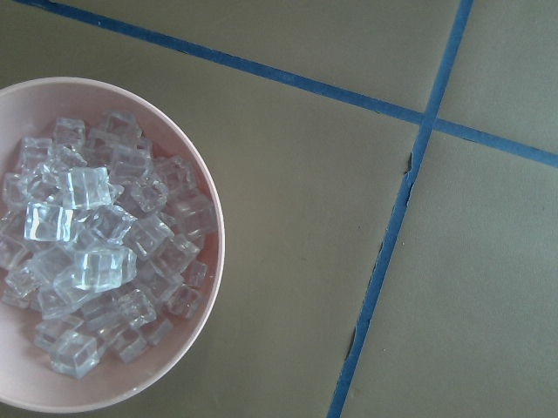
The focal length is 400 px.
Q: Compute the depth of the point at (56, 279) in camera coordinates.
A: 27.6 cm
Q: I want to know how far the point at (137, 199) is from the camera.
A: 28.3 cm
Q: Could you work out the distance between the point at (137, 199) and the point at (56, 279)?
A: 7.6 cm
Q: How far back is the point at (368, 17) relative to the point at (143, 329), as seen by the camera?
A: 5.2 cm
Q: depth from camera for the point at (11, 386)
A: 25.4 cm
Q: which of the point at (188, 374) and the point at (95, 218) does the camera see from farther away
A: the point at (188, 374)
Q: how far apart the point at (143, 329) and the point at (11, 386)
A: 8.4 cm
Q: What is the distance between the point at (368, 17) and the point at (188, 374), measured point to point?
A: 33.2 cm
